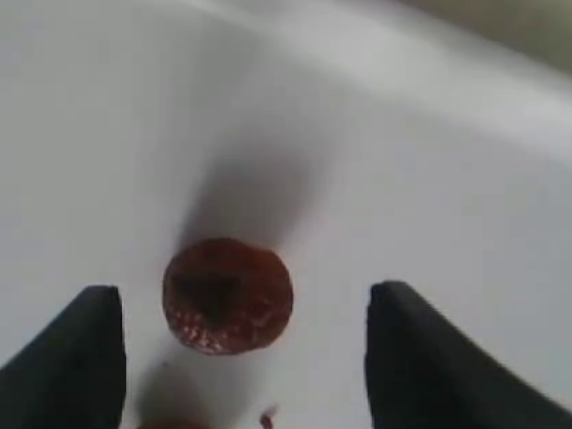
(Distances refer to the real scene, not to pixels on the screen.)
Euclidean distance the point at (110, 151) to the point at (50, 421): 7 centimetres.
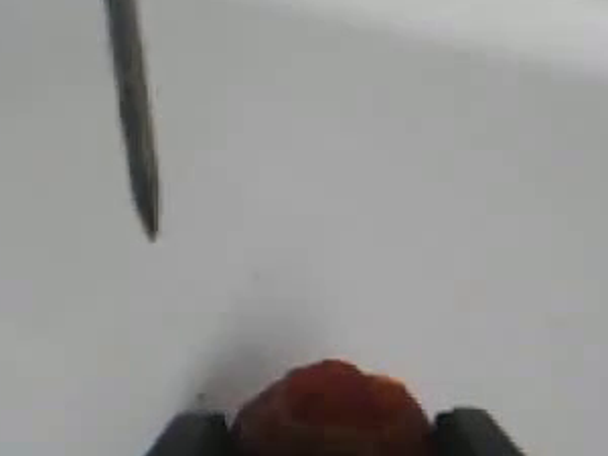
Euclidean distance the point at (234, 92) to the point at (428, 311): 6 centimetres.
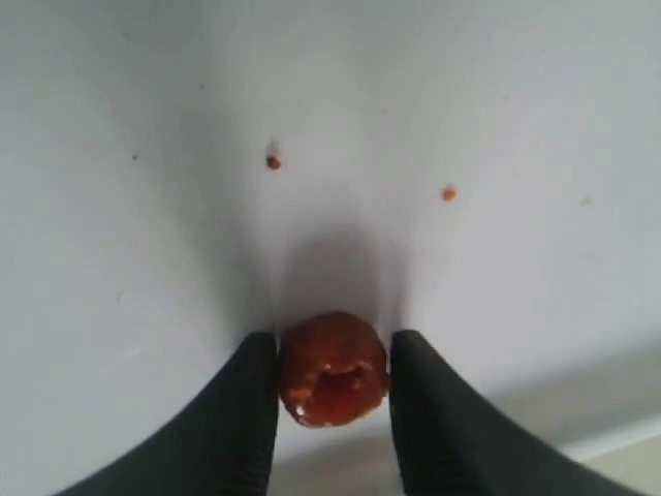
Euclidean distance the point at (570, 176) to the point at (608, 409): 7 centimetres.
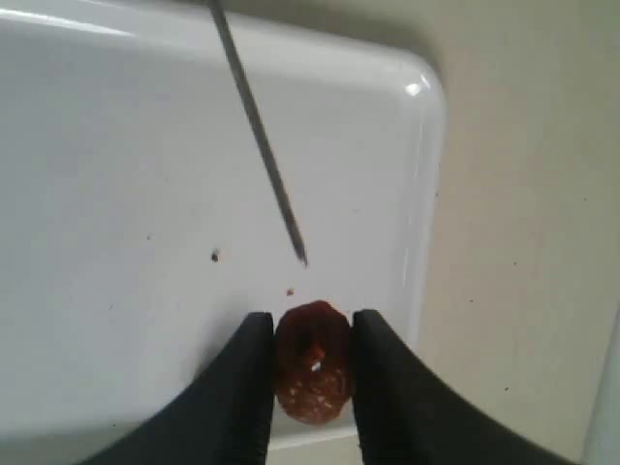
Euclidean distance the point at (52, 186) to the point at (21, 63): 5 centimetres.
